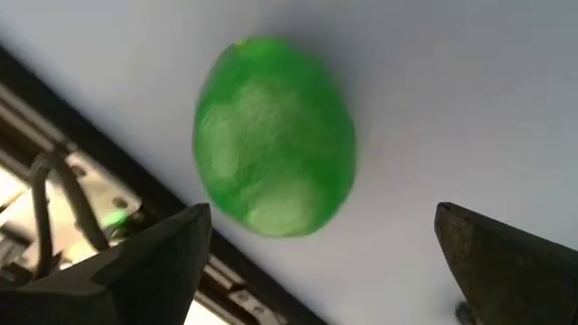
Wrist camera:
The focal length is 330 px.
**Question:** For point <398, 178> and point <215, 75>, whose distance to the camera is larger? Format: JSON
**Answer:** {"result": "point <398, 178>"}

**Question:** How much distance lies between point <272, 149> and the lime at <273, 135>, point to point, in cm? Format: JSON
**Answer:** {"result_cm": 0.5}

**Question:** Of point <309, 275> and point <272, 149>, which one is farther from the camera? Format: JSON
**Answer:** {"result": "point <309, 275>"}

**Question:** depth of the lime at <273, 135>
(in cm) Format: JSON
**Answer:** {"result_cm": 11.1}

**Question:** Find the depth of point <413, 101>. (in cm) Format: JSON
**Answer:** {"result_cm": 14.6}

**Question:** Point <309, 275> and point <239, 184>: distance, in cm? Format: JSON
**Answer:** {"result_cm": 16.0}

